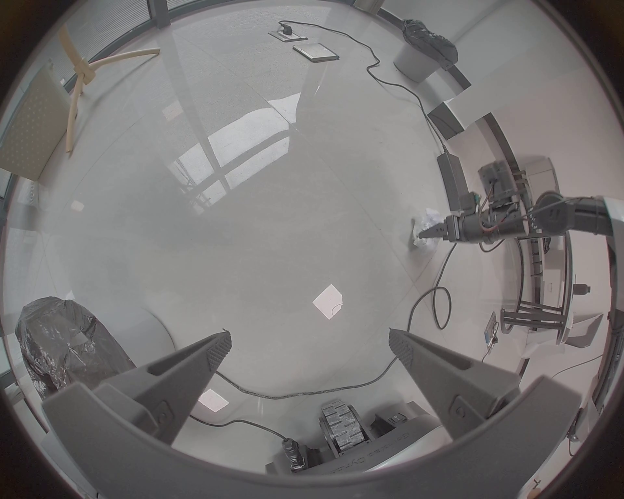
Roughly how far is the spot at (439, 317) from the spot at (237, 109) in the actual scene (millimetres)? My estimate is 805 millimetres.
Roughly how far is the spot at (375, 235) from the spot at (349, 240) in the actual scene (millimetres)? My estimate is 70 millimetres.
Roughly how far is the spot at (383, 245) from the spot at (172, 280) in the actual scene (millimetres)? My estimate is 455 millimetres.
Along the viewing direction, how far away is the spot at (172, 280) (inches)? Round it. 10 inches or so.
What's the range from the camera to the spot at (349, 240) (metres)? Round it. Somewhere near 0.36 metres.
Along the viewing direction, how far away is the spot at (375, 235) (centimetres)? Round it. Close to 38 centimetres.
